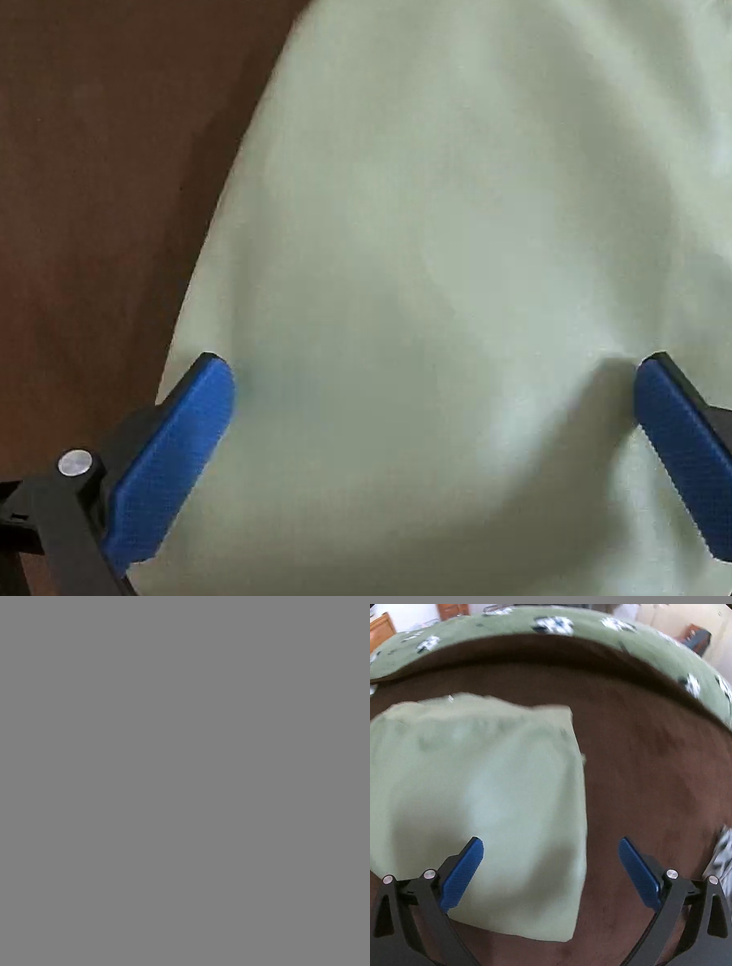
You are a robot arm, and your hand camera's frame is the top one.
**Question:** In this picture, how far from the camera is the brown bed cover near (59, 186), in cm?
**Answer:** 18.8

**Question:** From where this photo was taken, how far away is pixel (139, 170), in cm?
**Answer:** 18.6

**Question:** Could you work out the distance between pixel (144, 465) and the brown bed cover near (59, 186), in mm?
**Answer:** 164

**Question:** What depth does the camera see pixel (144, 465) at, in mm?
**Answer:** 79

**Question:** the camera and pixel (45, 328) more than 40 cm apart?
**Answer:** no

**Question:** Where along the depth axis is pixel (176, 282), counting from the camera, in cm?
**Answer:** 17.4

